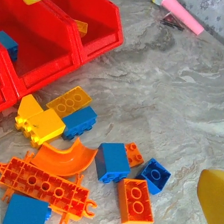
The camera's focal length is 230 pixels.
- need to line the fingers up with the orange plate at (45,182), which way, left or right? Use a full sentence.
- To center on the orange plate at (45,182), the arm must translate left.
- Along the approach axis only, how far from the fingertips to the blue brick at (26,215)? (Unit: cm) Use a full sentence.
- Projected onto the approach axis, the distance from the fingertips to the blue brick at (26,215) comes to 7.8 cm.
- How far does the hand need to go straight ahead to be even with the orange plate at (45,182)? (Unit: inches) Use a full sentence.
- Measured along the approach axis, the fingertips are short of the orange plate at (45,182) by 4.5 in.
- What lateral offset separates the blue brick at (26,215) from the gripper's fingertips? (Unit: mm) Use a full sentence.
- In the left-right direction, the blue brick at (26,215) is displaced from the claw by 54 mm to the left.
